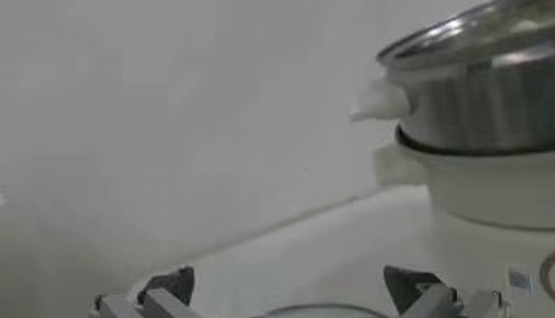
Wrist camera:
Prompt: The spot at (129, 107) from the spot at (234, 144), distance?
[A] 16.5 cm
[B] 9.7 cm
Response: A

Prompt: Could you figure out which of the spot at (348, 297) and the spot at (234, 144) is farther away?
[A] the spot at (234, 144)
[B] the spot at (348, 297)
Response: A

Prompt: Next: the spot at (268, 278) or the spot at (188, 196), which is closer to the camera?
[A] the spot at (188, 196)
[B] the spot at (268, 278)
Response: B

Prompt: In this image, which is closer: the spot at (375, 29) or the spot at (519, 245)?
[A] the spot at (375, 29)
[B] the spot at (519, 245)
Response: B

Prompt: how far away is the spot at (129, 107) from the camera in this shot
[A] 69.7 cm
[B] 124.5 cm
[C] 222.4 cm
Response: A

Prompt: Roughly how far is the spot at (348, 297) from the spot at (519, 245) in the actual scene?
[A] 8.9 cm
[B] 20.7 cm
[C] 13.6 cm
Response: B

